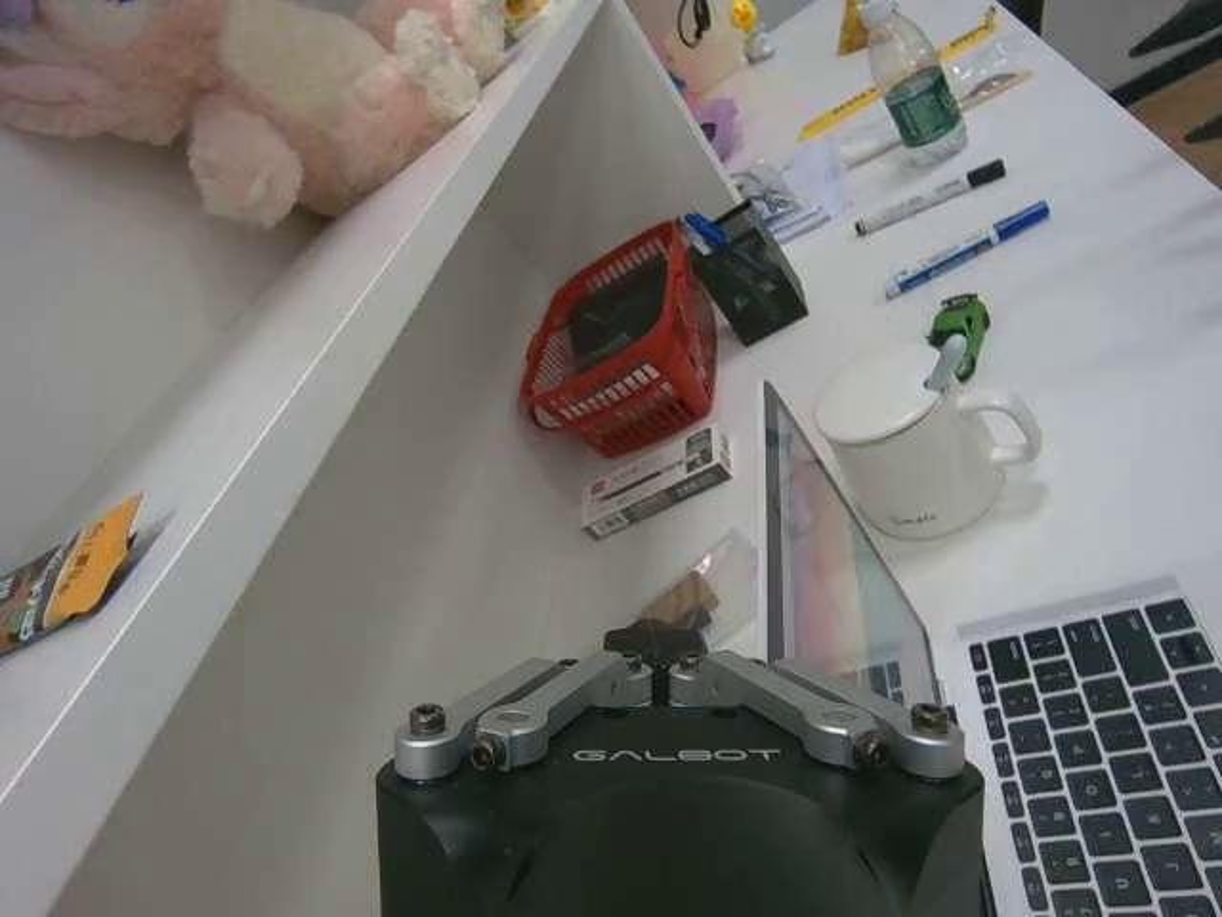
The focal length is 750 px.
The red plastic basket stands 4.5 inches high.
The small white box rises 0.9 inches from the table.
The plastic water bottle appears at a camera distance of 28.8 inches.
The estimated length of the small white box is 6.0 inches.
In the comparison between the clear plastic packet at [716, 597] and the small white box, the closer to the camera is the clear plastic packet.
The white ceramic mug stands 3.8 inches high.
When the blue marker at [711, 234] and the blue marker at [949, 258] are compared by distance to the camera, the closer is the blue marker at [949, 258].
